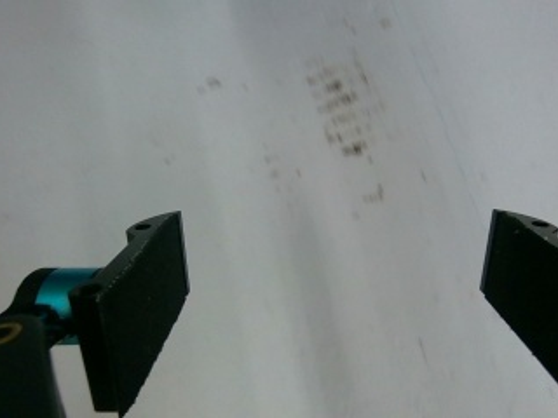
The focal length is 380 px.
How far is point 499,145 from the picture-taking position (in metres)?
0.242

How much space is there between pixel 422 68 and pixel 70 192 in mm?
244

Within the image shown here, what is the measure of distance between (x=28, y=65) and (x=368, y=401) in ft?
1.004

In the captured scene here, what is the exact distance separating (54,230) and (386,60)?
0.791 feet

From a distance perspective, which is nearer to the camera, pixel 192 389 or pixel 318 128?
pixel 192 389

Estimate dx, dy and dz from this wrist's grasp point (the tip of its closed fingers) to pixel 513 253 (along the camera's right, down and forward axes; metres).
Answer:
(0.044, 0.002, -0.022)

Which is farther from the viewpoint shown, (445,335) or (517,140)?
(517,140)

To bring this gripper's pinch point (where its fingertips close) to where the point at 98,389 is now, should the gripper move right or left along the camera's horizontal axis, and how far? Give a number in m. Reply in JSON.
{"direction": "left", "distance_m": 0.045}

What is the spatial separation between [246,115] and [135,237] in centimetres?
17.6

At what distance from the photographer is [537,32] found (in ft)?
0.841

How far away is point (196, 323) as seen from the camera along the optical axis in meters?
0.226

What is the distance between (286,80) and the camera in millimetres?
253

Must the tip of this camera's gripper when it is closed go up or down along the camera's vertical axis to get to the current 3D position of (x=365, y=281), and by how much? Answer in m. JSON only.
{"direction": "down", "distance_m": 0.036}

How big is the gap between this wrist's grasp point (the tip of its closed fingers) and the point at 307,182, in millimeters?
131

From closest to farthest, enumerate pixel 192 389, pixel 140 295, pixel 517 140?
pixel 140 295
pixel 192 389
pixel 517 140

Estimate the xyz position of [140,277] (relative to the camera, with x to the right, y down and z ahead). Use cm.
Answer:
(-2.8, 1.4, 7.7)

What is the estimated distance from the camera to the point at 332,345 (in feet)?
0.729

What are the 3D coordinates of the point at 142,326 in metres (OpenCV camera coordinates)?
(-0.028, 0.024, 0.077)

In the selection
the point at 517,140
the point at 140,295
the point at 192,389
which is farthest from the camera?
the point at 517,140

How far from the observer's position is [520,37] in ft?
0.839

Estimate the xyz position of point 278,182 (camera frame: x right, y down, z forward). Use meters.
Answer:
(0.000, -0.017, 0.240)

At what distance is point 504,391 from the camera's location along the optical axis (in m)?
0.216

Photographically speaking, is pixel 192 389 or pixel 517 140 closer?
pixel 192 389

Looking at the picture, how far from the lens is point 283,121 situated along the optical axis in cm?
24.7

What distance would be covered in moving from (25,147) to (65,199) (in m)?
0.045

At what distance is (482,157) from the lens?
241 mm

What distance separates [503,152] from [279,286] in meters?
0.169
